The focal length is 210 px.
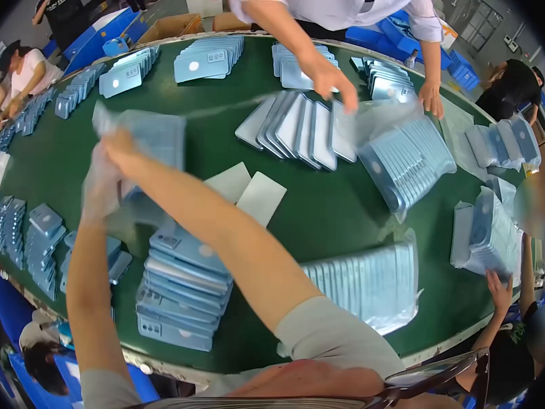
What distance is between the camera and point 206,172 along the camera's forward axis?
45.5 centimetres

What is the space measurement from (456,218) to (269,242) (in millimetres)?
588

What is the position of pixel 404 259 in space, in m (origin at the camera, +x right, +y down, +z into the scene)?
(0.257, 0.105, 0.337)

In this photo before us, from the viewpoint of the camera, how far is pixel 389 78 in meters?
0.484

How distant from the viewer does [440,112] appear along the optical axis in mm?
412

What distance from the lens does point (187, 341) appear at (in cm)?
32.1

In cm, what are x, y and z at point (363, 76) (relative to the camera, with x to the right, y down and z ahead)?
(31.3, -43.9, 56.9)

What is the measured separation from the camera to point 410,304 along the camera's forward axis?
308 millimetres

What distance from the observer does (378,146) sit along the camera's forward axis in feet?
1.291

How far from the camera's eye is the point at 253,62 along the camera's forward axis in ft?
1.767

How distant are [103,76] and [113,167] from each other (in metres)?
0.529

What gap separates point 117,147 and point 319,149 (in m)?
0.399

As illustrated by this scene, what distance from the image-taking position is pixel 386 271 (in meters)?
0.331

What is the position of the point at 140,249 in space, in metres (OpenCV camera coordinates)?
(-0.295, 0.101, 0.395)

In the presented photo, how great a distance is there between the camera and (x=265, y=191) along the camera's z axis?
0.403 m

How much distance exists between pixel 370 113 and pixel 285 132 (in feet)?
0.735

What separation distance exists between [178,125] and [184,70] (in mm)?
235
